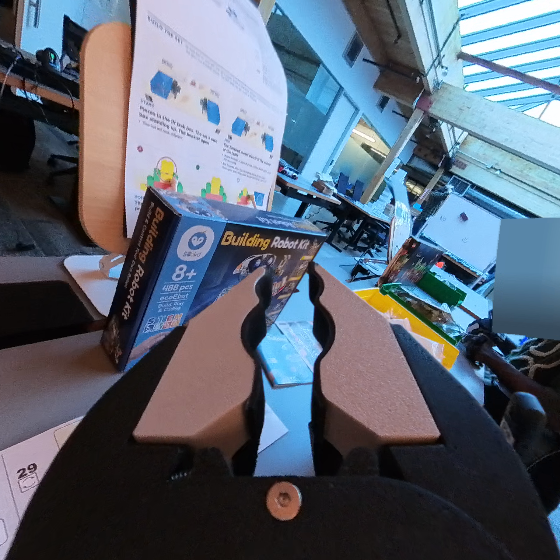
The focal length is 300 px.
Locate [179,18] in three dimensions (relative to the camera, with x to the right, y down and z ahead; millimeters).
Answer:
(-112, -293, 357)

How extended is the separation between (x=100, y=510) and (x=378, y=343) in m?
0.073

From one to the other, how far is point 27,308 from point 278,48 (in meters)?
5.646

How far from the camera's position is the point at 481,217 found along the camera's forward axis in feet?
11.606

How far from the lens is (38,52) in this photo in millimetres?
1537

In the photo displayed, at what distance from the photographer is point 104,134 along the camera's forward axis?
327 mm

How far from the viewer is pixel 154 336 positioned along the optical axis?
37.3 cm

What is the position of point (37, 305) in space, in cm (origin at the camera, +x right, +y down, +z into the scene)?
(-31.6, 3.7, 40.4)

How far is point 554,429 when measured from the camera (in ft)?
2.828

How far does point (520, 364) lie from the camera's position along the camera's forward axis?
108.1cm

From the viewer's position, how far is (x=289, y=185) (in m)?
2.605

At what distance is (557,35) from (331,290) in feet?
25.247

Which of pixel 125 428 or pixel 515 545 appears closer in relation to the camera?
pixel 515 545

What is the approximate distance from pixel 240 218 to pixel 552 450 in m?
1.319

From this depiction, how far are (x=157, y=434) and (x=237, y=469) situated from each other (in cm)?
32.4

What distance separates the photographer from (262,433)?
1.281 ft

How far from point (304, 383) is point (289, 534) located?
19.62 inches

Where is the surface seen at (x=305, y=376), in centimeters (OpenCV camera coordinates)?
(4.8, 18.0, 53.2)

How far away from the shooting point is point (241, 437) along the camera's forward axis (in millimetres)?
72
